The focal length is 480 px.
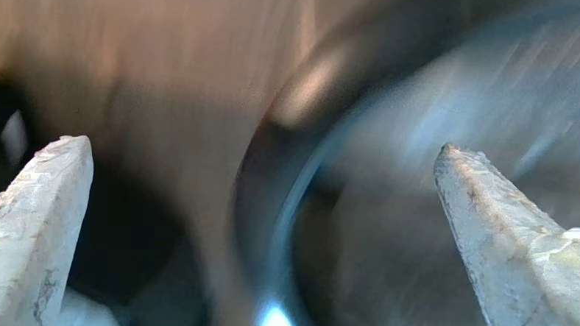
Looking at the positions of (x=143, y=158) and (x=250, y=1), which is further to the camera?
(x=143, y=158)

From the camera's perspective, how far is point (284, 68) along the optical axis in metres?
0.48

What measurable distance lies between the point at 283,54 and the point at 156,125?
0.17 meters

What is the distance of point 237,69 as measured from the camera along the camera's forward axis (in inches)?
19.13

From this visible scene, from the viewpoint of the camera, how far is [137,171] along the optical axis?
1.867 ft

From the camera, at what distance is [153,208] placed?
1.825 feet

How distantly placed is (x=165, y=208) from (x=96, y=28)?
0.738ft

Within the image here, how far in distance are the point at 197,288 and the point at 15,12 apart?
382 millimetres

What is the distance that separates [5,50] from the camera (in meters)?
0.51

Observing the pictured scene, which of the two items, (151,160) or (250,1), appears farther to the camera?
(151,160)

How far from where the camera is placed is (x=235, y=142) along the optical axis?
1.743 feet

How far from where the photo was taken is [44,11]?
0.48m

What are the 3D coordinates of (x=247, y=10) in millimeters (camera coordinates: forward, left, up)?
(453, 42, 143)

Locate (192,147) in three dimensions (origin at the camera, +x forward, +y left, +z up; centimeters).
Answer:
(54.1, 11.4, 1.8)

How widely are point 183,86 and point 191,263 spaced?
21.7cm

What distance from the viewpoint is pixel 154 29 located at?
1.552ft

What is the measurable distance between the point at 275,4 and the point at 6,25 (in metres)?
0.30

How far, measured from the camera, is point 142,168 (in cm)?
56.5

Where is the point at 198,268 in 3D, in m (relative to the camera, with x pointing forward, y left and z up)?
(0.600, 0.119, -0.137)

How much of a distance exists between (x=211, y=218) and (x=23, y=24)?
30.8 centimetres
